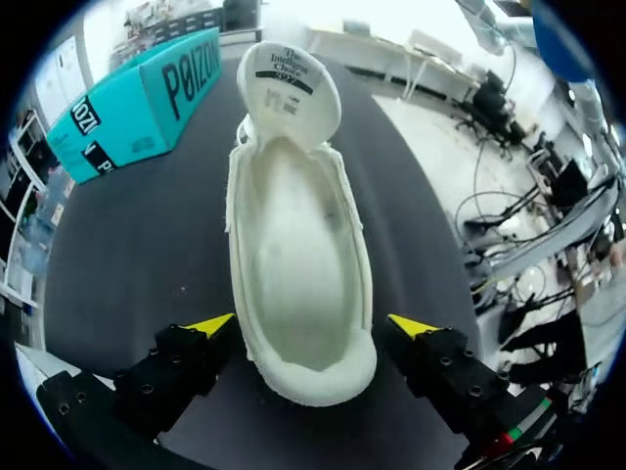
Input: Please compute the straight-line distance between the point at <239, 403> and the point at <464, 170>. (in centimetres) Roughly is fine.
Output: About 234 cm, straight-line.
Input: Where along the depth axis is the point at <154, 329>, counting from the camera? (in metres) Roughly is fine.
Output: That's 0.15 m.
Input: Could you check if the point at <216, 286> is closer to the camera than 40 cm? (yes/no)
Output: yes
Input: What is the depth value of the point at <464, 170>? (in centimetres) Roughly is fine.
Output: The camera is 161 cm from the point at <464, 170>.
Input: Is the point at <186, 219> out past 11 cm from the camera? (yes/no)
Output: yes
